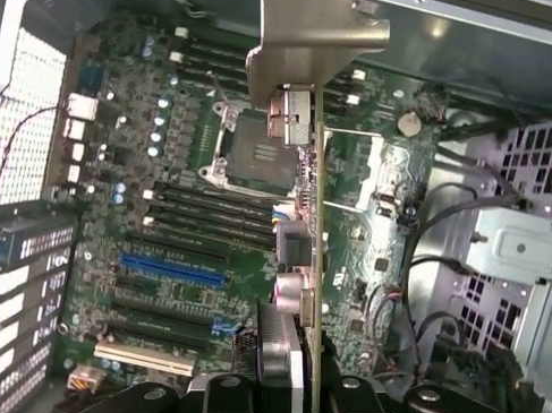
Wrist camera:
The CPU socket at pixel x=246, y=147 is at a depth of 378 mm.
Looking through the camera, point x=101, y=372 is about 383 mm away.
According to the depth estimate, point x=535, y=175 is 346 mm from the camera.
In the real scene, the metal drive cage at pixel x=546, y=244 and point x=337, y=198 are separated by 158 mm, point to point.
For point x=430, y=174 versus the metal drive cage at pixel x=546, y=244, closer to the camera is the metal drive cage at pixel x=546, y=244.
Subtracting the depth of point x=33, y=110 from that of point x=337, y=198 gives 87 mm.
